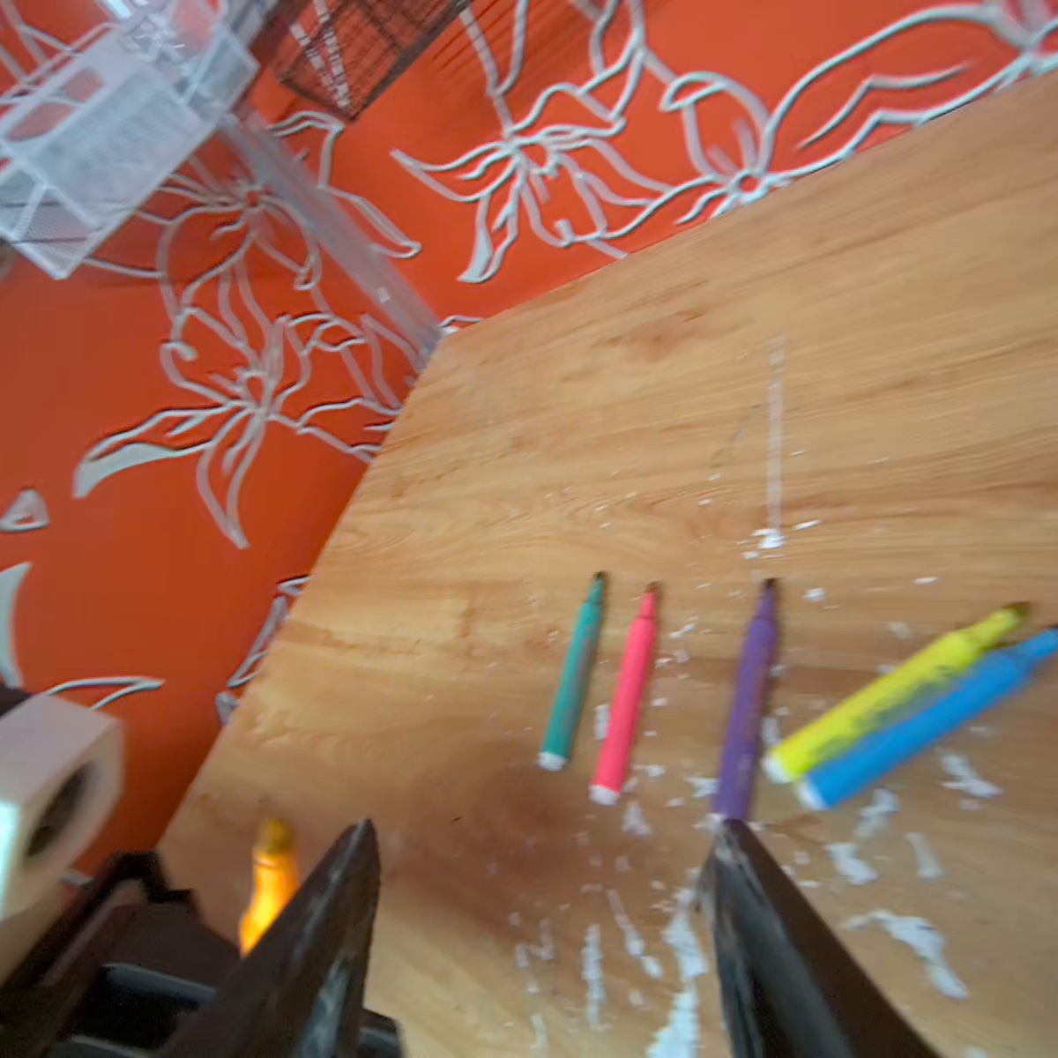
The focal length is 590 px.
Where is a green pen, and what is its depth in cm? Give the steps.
Location: (571, 677)
Edges: (551, 769), (601, 572)
Size in the image = sqrt((601 - 551)^2 + (769 - 572)^2) = 203 px
True size: about 12.2 cm
Depth = focal length * true size / size in the image = 590 * 12.2 / 203 = 35.5 cm
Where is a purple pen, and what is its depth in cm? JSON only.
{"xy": [748, 706], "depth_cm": 28.7}
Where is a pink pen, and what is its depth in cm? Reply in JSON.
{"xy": [624, 702], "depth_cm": 33.3}
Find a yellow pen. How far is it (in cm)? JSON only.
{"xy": [900, 697], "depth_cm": 25.0}
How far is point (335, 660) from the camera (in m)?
0.569
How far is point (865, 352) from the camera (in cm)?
38.0
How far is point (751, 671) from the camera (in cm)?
29.6
